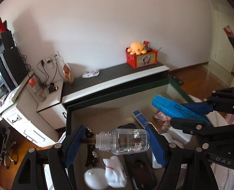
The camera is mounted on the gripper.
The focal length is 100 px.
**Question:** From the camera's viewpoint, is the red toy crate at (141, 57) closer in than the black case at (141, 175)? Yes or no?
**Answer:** no

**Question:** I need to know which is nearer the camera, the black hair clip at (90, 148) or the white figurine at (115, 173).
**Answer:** the white figurine

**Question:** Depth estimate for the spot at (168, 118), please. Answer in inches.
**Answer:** roughly 7.4 inches

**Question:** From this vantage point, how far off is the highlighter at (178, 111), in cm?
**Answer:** roughly 11.8 centimetres

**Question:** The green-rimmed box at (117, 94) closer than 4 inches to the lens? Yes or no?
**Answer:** no

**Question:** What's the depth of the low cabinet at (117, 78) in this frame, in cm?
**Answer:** roughly 94.8 centimetres

